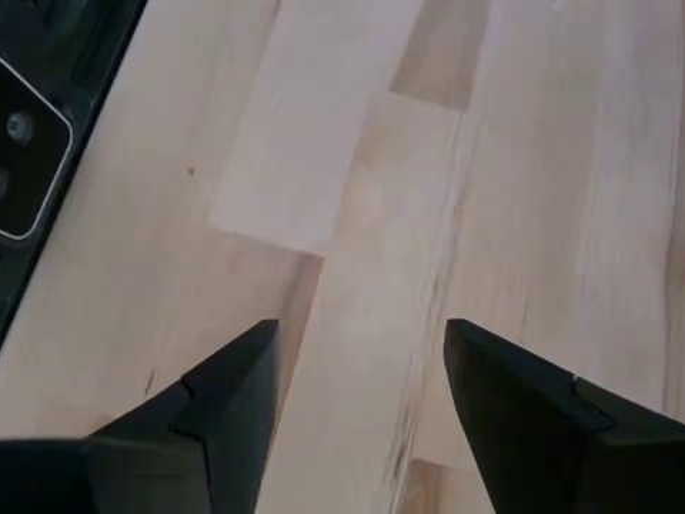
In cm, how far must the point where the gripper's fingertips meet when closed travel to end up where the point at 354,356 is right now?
5.0

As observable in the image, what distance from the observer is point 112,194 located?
0.533ft

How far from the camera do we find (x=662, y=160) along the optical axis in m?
0.183

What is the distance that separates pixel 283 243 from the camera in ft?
0.537

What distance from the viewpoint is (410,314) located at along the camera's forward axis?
0.530ft

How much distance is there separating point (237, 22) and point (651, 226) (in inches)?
7.01

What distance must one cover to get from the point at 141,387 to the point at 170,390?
0.091 meters

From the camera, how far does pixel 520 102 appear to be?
0.184 m

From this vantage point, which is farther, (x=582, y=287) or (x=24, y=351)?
(x=582, y=287)

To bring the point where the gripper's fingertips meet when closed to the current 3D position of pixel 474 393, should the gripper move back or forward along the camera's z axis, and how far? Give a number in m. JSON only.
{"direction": "back", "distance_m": 0.019}

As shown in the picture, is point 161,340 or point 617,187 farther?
point 617,187

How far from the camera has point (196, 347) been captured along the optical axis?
15.3cm

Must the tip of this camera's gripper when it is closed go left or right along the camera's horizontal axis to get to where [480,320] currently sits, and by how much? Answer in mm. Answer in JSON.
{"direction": "right", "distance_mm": 41}

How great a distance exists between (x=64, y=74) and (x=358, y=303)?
0.450 feet

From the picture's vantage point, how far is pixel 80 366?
14.9 cm

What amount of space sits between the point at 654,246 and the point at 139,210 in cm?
18.9

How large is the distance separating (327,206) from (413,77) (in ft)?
0.208

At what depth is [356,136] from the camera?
6.90 inches

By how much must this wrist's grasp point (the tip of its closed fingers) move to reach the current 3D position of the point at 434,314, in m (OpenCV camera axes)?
(0.025, 0.001, 0.053)

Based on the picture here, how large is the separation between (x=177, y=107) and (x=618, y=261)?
0.569 feet

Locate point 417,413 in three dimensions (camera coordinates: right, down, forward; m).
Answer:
(0.025, 0.052, 0.154)

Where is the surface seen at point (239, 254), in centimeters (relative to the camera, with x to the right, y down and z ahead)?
(-3.6, -0.1, 16.1)

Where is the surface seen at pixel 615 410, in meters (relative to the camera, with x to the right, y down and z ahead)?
(0.038, 0.021, 0.065)

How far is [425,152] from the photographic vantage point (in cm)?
17.6
